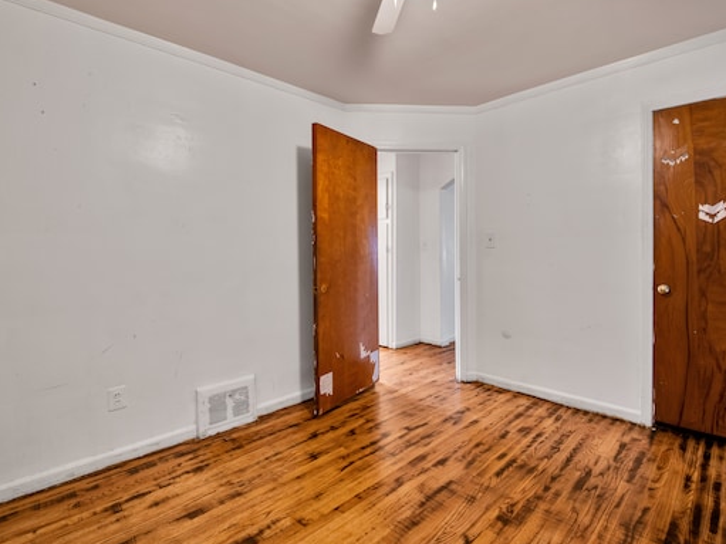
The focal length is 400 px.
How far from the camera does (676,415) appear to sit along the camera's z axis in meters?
2.34

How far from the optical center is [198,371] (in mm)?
2589

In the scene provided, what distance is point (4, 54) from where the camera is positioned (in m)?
1.99

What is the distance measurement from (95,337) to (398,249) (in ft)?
10.0

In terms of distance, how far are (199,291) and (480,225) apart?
2.20 m

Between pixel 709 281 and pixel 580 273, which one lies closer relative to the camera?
pixel 709 281

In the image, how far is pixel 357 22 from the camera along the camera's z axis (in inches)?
83.3

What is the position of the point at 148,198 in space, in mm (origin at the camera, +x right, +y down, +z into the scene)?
(-1202, -421, 2390)

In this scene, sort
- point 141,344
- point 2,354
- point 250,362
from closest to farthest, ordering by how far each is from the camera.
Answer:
point 2,354 < point 141,344 < point 250,362

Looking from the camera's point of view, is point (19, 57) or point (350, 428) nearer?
point (19, 57)

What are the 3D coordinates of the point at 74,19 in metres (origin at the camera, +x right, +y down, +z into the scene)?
(-1.44, -1.27, 2.14)

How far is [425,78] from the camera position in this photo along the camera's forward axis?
277 centimetres

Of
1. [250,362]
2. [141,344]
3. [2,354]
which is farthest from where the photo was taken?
[250,362]

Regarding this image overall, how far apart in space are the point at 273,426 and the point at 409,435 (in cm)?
90

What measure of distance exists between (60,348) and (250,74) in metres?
1.97

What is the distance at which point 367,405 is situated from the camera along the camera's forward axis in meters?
3.00

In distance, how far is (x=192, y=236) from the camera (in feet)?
8.40

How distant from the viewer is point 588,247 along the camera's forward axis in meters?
2.67

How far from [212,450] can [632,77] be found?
3457 millimetres

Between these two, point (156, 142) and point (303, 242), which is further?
point (303, 242)

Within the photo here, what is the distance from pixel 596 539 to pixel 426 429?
3.76 feet

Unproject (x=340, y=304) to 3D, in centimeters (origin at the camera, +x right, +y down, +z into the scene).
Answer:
(-16, 24, 302)

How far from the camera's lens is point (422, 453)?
7.39 feet
